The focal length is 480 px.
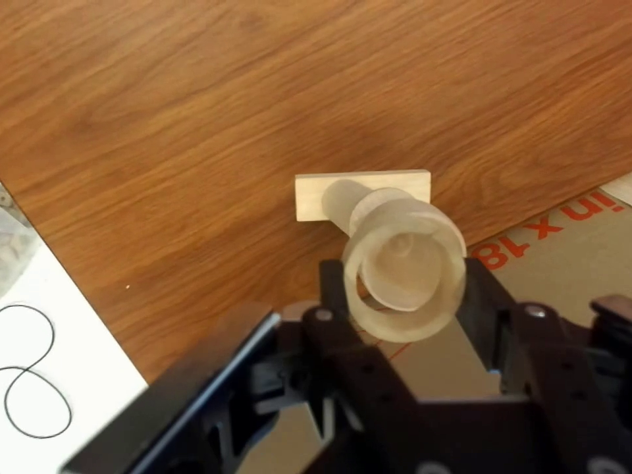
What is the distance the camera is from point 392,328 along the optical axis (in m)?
0.17

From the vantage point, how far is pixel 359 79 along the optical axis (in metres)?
0.34

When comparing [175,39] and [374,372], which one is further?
[175,39]

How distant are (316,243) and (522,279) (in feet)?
0.51

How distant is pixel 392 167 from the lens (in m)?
0.36

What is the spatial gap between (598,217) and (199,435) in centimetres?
36.6

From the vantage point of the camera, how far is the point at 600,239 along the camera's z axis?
34.8 cm

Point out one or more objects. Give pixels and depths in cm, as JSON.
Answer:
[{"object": "circular block", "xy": [402, 326], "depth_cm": 16.6}]

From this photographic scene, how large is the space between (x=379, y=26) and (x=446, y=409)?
29.3cm

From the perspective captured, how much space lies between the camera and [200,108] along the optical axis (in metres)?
0.34

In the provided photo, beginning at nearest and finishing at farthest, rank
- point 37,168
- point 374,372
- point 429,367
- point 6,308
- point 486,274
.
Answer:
point 374,372 < point 486,274 < point 429,367 < point 37,168 < point 6,308

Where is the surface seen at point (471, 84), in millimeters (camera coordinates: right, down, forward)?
(110, -108, 341)

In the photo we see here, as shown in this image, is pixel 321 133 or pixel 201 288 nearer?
pixel 321 133

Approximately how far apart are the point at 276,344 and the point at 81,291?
304 millimetres

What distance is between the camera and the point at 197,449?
84mm

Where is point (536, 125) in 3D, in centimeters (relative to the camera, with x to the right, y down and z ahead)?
(16.2, -8.2, 35.3)

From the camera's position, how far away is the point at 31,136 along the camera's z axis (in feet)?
1.10

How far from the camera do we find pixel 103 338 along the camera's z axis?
1.19 meters
